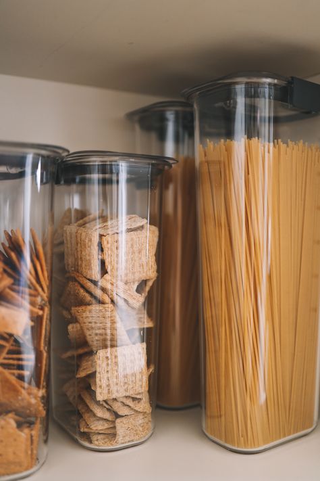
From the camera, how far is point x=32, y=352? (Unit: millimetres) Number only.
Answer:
615
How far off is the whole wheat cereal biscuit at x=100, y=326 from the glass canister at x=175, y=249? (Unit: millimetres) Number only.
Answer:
128
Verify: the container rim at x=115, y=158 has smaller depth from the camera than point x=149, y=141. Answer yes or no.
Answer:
yes
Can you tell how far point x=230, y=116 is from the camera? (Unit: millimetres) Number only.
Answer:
654
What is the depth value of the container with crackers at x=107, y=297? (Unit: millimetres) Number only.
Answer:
649
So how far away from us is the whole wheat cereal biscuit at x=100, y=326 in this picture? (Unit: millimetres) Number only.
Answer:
650
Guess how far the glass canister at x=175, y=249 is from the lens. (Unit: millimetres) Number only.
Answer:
744
